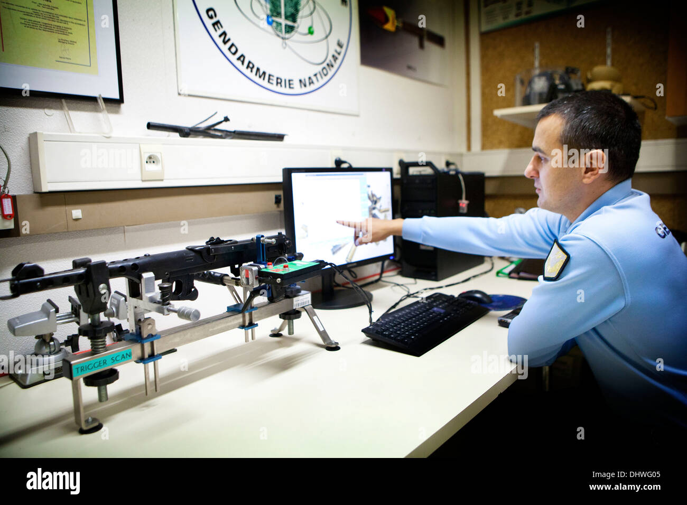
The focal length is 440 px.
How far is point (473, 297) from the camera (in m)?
1.455
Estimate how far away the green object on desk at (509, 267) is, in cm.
193.8
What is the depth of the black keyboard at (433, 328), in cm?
120.6
